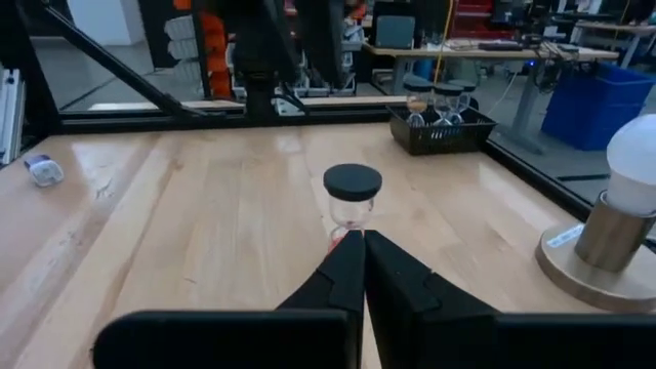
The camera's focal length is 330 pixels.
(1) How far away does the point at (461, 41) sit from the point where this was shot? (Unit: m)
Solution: It's roughly 2.45 m from the lens.
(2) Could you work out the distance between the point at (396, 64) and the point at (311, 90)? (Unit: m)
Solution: It's about 0.71 m.
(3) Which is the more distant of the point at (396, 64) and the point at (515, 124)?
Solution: The point at (515, 124) is farther.
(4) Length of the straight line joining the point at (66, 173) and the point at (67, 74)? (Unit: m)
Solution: The distance is about 4.83 m.
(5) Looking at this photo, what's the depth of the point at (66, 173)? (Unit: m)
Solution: I'd say 0.45 m.
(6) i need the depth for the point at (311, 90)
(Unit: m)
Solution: Approximately 2.22 m.
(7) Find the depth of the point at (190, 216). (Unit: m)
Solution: I'd say 0.38 m.
